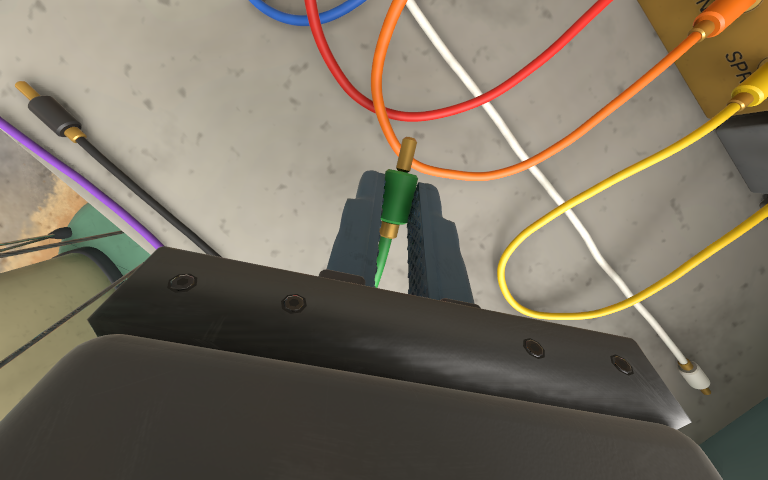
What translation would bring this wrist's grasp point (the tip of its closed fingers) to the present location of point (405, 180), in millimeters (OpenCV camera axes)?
(4, -5, -12)

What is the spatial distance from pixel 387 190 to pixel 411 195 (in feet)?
0.038

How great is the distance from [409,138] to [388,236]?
46mm

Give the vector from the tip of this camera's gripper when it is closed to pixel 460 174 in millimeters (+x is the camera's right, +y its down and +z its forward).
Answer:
(45, -22, 54)

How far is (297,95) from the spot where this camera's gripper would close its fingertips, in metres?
0.133

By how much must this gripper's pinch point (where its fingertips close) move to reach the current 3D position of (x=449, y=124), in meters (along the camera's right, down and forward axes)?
(0.044, -0.067, 0.086)

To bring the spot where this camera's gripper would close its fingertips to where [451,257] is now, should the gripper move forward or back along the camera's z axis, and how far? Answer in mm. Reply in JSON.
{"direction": "back", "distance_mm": 47}

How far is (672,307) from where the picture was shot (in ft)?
0.933

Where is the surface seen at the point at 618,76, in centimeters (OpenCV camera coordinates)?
(18.0, -12.6, 23.6)

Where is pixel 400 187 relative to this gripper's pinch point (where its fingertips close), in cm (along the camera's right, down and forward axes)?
(0.1, -0.2, -1.1)

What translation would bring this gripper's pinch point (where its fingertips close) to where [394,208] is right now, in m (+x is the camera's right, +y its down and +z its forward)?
(-0.001, 0.008, -0.009)

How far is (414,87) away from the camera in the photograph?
0.753 feet

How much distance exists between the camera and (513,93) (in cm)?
23.5

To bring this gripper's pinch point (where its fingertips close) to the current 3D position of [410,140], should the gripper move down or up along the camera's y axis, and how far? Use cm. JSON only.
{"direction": "up", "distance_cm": 2.3}

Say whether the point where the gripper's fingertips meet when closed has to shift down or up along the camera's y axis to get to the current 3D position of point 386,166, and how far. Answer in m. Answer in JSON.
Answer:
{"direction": "up", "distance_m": 0.036}

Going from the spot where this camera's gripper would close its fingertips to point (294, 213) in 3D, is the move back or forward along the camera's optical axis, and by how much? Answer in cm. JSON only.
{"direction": "forward", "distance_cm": 9.5}

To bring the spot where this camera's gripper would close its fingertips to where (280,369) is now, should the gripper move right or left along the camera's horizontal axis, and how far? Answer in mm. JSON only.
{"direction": "left", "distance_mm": 23}

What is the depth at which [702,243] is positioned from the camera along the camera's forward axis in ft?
0.891

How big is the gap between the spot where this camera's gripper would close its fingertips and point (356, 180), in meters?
0.099
